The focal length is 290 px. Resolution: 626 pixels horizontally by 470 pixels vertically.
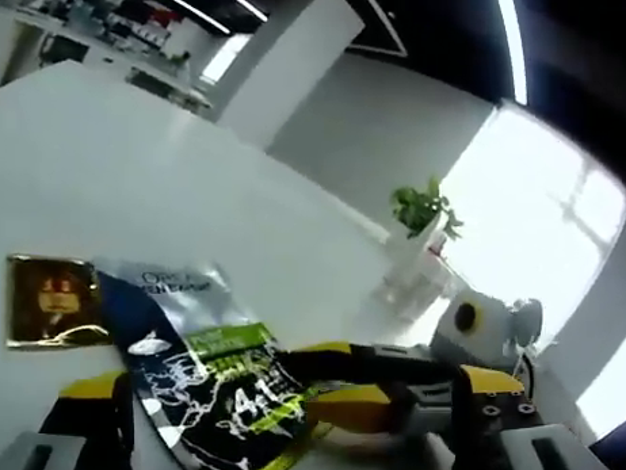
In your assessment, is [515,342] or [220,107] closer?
[515,342]

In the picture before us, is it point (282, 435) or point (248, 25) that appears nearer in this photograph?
point (282, 435)

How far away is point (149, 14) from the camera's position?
3220 mm

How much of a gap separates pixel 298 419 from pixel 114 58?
249.9 cm

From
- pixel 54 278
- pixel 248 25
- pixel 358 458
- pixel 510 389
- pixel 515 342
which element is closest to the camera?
pixel 510 389

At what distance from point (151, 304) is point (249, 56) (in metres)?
3.211

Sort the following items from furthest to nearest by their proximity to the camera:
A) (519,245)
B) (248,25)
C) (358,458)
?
(248,25)
(519,245)
(358,458)

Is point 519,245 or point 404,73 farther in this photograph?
point 404,73

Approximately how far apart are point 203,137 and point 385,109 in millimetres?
2914

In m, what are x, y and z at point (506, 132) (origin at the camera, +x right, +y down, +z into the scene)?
(1.928, -1.019, 2.249)

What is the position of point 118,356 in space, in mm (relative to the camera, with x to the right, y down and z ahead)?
(-93, 59, 106)

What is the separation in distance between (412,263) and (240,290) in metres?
0.332

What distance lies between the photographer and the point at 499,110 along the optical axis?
230.3cm

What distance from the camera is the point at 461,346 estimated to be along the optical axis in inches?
7.56

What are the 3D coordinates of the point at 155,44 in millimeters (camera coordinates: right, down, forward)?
(-2667, -3415, 3668)

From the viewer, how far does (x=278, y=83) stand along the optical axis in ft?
9.009

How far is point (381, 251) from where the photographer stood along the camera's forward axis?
0.985 meters

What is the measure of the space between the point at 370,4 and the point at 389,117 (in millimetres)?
1338

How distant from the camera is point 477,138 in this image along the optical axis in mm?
2417

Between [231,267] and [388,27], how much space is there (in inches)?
133.18

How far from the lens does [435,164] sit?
2.624 meters

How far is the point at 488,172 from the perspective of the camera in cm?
231.3

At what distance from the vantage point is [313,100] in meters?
3.721
